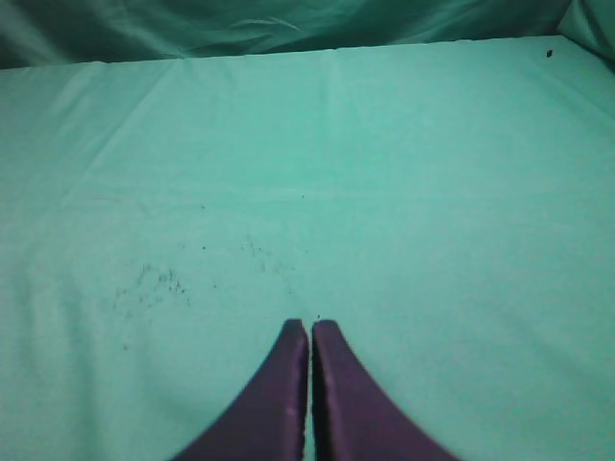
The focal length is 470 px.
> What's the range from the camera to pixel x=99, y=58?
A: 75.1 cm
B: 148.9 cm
A
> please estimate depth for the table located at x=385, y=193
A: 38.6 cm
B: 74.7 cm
A
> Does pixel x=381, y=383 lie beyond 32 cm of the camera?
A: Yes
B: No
B
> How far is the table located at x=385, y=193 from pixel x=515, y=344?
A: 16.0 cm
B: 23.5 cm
A
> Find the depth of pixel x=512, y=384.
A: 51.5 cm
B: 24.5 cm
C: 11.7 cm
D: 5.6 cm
B
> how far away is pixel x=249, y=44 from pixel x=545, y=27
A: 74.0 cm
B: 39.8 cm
B
